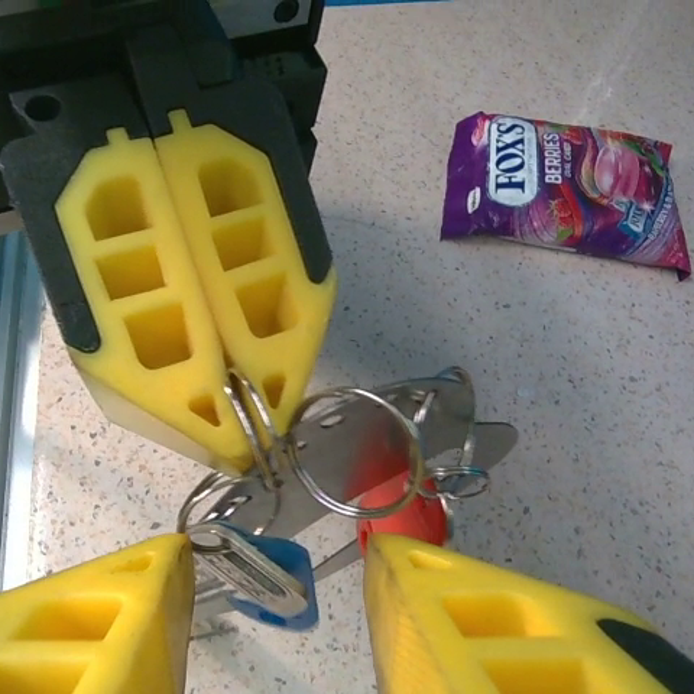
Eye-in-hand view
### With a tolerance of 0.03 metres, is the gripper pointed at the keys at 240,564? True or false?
true

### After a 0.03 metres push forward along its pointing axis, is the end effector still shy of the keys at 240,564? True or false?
false

